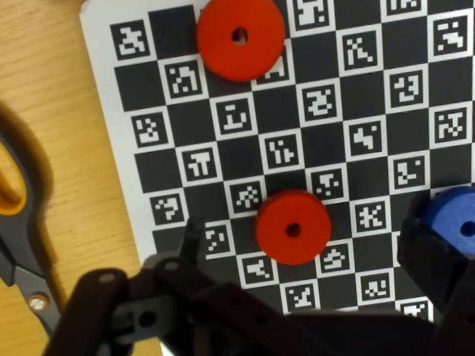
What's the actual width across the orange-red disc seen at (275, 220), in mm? 36 mm
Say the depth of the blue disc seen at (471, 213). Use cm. 17.2 cm
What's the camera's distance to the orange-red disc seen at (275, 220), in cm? 17.1 cm
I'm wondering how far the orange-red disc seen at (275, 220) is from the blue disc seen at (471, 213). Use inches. 3.6 in
